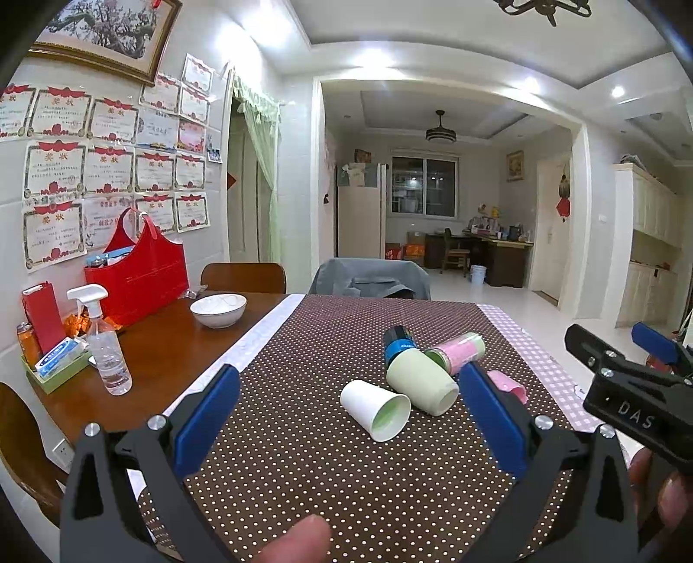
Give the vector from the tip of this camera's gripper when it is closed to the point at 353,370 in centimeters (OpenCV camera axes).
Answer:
(0.9, 12.3, 37.7)

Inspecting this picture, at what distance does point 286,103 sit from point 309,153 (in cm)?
63.1

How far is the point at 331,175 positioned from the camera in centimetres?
335.1

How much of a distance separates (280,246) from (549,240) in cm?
384.7

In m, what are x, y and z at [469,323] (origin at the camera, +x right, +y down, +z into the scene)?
(0.347, 0.098, 0.708)

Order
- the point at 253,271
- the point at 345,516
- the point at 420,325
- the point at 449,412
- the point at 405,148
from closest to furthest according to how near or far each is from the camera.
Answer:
1. the point at 345,516
2. the point at 449,412
3. the point at 420,325
4. the point at 253,271
5. the point at 405,148

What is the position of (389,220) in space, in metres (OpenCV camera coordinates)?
(0.801, -1.370, 5.102)

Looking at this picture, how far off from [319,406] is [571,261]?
11.532 feet

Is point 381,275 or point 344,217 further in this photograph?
point 344,217

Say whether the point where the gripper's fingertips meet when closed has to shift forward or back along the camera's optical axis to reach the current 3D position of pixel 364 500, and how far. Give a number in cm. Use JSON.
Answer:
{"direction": "forward", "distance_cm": 10.0}

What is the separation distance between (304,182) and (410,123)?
2880 mm

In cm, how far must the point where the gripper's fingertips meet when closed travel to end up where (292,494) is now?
23.6

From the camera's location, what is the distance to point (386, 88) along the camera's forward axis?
2.167m

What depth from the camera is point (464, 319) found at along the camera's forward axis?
73.6 centimetres

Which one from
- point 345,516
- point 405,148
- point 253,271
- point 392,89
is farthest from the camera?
point 405,148

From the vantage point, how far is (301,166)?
7.611ft

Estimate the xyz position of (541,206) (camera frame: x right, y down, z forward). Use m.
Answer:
(2.936, -1.271, 3.140)

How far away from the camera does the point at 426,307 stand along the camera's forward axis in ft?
2.746

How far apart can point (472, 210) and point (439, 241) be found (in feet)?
3.702

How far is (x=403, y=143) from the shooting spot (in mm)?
4519

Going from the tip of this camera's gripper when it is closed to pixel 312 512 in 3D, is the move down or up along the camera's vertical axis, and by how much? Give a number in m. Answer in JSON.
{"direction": "down", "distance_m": 0.208}

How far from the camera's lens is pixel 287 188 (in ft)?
7.778

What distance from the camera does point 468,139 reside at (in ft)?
13.876

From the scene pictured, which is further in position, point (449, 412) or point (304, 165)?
point (304, 165)

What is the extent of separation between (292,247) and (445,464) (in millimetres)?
2433

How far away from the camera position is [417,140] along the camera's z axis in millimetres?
4493

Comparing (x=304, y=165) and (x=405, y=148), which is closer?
(x=304, y=165)
